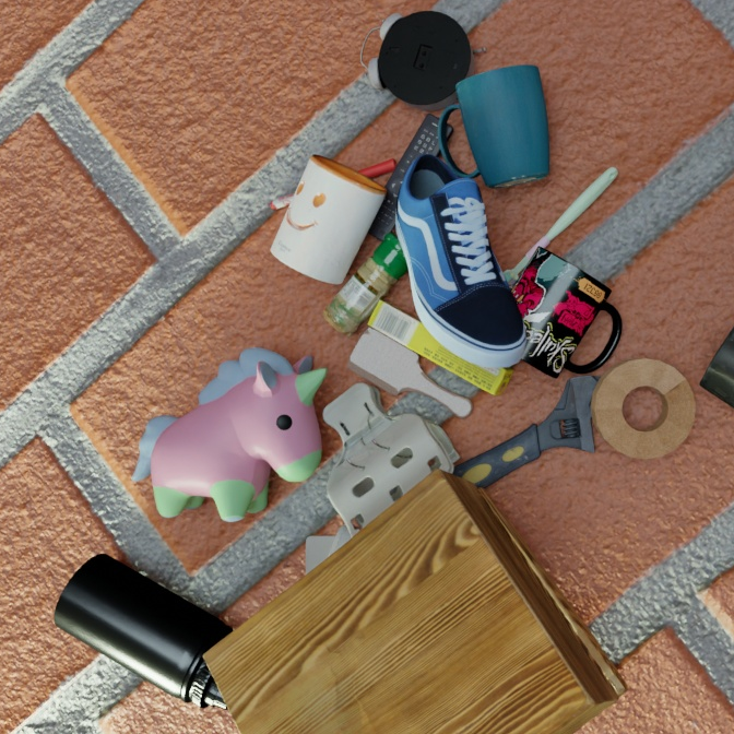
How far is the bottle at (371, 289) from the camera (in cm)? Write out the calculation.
Edges: (400, 246), (332, 327)
Actual span parallel to the image plane: about 10.7 cm
Apparent span = sqrt((400 - 332)^2 + (327 - 246)^2) = 106 px
Focal length: about 1000 px
Distance = focal length * actual span / apparent span = 1000 * 10.7 / 106 = 100.9 cm
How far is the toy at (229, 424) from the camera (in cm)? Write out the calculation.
Edges: (154, 499), (326, 375)
Actual span parallel to the image plane: about 21.4 cm
Apparent span = sqrt((326 - 154)^2 + (499 - 375)^2) = 212 px
Distance = focal length * actual span / apparent span = 1000 * 21.4 / 212 = 100.9 cm
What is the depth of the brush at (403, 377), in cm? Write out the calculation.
Edges: (354, 346), (471, 411)
Actual span parallel to the image plane: about 13.5 cm
Apparent span = sqrt((471 - 354)^2 + (411 - 346)^2) = 134 px
Distance = focal length * actual span / apparent span = 1000 * 13.5 / 134 = 100.7 cm
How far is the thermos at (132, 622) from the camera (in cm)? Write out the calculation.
Edges: (55, 606), (225, 704)
Actual span parallel to the image plane: about 20.1 cm
Apparent span = sqrt((225 - 55)^2 + (704 - 606)^2) = 196 px
Distance = focal length * actual span / apparent span = 1000 * 20.1 / 196 = 102.6 cm
